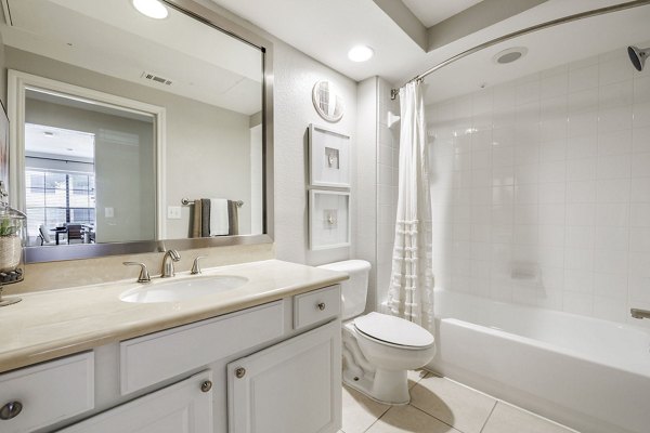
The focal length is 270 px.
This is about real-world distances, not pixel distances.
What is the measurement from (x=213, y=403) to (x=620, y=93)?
109 inches

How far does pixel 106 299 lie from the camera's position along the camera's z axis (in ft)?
2.87

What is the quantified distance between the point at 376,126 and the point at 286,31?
0.86 meters

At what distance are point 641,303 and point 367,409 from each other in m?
1.82

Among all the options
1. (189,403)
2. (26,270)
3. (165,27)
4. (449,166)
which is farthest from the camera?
(449,166)

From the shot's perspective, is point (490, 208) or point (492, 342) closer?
point (492, 342)

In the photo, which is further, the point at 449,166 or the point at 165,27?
the point at 449,166

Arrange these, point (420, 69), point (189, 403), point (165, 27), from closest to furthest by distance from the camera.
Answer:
point (189, 403) < point (165, 27) < point (420, 69)

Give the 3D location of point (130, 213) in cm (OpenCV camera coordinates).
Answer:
(-79, -1, 112)

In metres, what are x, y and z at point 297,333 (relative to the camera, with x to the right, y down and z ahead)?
(-0.11, 0.45, 1.06)

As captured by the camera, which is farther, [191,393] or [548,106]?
[548,106]

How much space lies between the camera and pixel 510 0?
4.77 feet

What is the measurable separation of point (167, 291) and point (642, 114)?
2.83 meters

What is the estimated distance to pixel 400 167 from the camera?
6.56ft

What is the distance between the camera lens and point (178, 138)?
124 centimetres

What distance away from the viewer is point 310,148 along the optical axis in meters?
1.77

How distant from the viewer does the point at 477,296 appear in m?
2.35

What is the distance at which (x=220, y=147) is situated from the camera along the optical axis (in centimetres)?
138

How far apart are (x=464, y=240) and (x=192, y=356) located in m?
2.33

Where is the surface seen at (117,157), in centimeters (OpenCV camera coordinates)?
(-81, -23, 107)

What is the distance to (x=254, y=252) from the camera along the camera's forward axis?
1.52 m

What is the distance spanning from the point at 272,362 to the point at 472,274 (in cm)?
205

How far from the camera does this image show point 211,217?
1.35 metres
